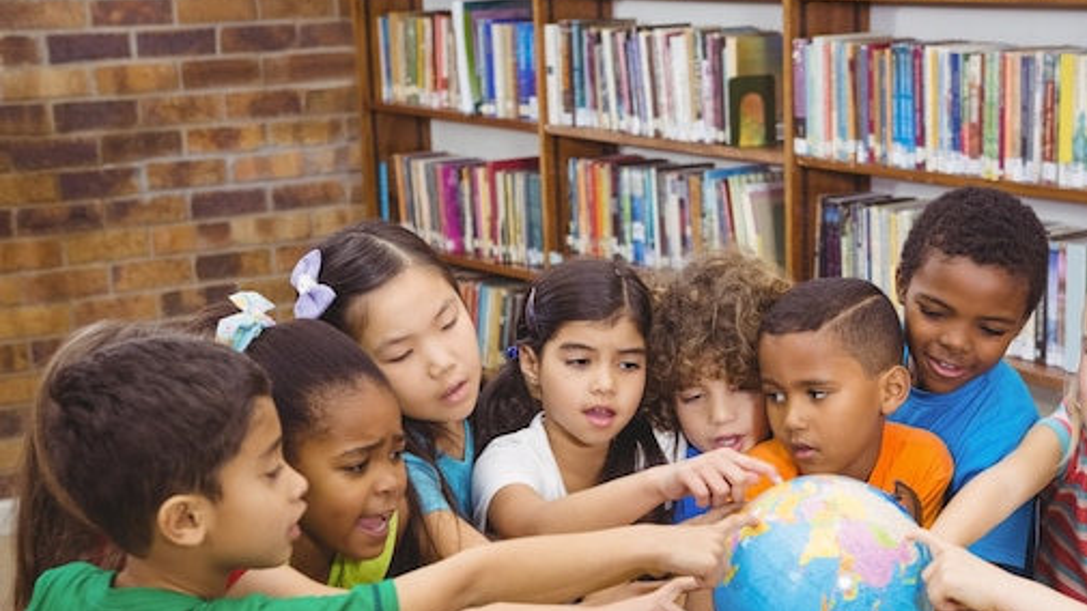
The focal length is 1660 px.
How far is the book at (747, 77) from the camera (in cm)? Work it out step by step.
Endpoints: (750, 28), (750, 145)
True span ≈ 36.9 cm
Span in pixels = 145 − 28 = 117 px
Distance from the camera = focal length × true span / span in pixels = 1660 × 36.9 / 117 = 523.5 cm
